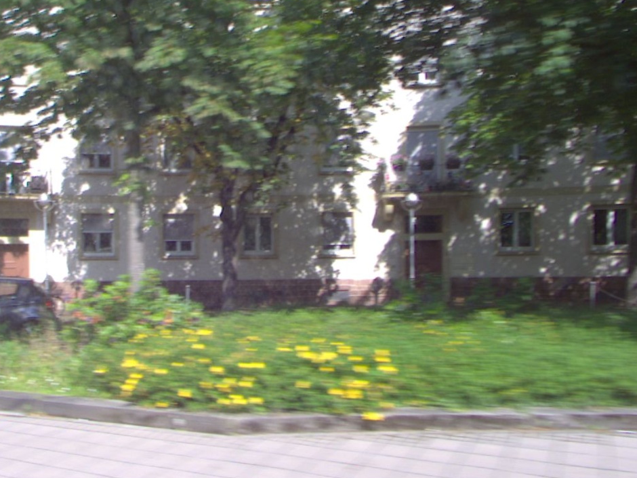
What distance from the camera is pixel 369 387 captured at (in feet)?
18.6

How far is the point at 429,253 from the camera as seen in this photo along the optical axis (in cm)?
2599

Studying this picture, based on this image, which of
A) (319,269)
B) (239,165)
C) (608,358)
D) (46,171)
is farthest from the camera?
(319,269)

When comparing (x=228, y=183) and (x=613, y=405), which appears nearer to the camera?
(x=613, y=405)

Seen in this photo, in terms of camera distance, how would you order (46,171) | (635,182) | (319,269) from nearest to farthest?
(635,182)
(46,171)
(319,269)

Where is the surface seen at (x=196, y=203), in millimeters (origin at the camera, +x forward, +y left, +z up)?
(24760, 4614, 1307)

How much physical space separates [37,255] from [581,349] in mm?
20396

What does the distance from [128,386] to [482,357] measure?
322 centimetres

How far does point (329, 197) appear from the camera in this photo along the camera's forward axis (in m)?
25.6

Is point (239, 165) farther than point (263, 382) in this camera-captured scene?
Yes

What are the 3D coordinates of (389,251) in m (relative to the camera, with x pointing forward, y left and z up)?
(25.74, -2.52, -0.46)

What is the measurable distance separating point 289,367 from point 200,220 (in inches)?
763

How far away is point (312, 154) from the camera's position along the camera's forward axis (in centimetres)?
2563

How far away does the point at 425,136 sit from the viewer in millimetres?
26111

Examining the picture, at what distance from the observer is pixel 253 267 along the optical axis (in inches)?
990

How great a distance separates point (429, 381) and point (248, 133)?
5604mm

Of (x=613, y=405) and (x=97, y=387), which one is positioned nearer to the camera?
(x=613, y=405)

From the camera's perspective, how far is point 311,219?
83.8 ft

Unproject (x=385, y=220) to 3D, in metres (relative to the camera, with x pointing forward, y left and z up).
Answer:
(25.66, -2.36, 0.64)

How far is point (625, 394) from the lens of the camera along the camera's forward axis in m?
6.09

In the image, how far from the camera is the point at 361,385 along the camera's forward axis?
5739 millimetres

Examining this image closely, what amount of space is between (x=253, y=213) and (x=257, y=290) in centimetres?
279

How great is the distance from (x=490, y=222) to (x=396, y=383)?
20.6 m
